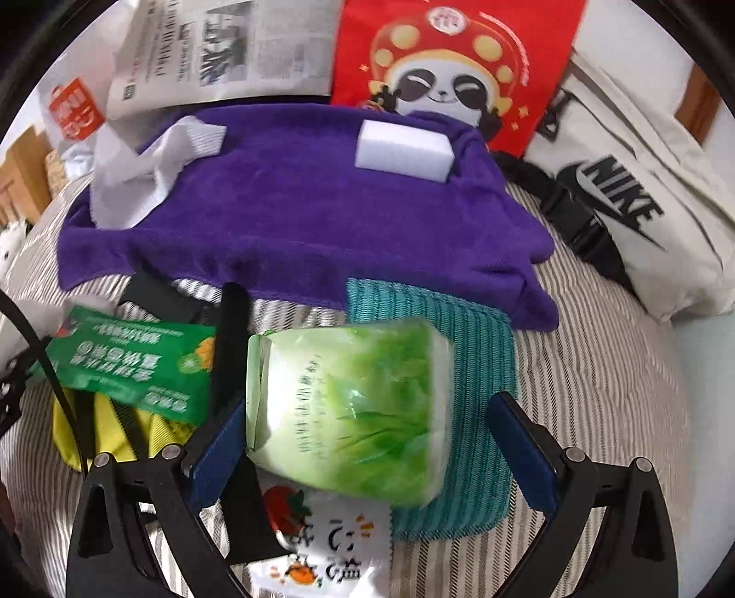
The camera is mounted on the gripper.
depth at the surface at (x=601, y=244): 19.9 centimetres
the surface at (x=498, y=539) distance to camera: 9.8 centimetres
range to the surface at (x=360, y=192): 20.3 centimetres
